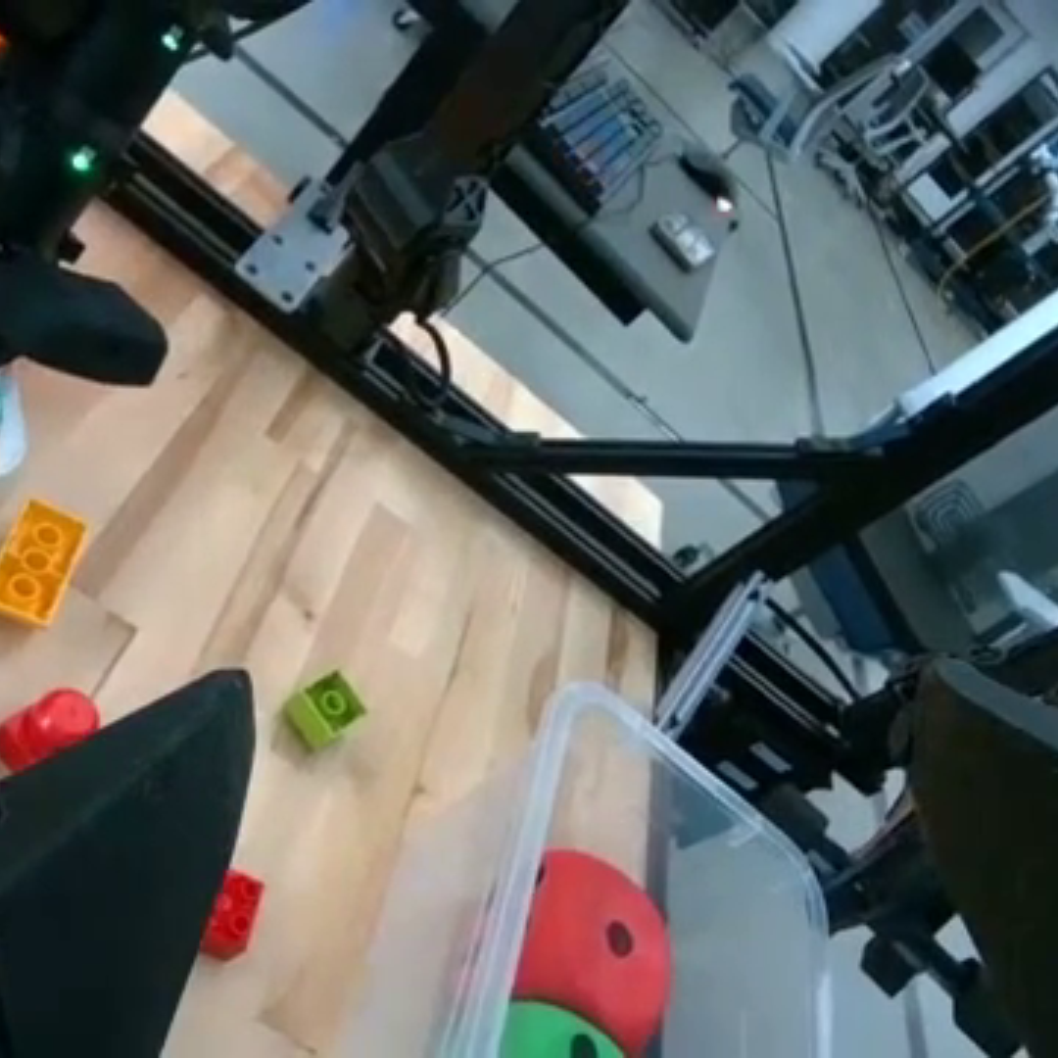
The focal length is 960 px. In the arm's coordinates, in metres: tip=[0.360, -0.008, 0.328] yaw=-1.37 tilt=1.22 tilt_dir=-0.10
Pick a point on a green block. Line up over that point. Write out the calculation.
Green block: at (321, 709)
Going straight down, the gripper lands: left of the picture
Gap right in the picture ~ 0.133 m
Gap up in the picture ~ 0.223 m
Picture right, in the arm's axes = (cos(yaw), sin(yaw)) = (cos(-1.37), sin(-1.37)) = (0.199, -0.980)
Picture up, in the arm's axes = (-sin(yaw), cos(yaw)) = (0.980, 0.199)
Move = gap right * picture right + gap up * picture up = 0.133 * (0.199, -0.980) + 0.223 * (0.980, 0.199) = (0.245, -0.086) m
Goal = tip + move = (0.360, -0.008) + (0.245, -0.086) = (0.605, -0.094) m
Length of the move = sqrt(0.245**2 + (-0.086)**2) = 0.260 m
Lined up to begin with (within 0.02 m)? 0.260 >= 0.02, so no
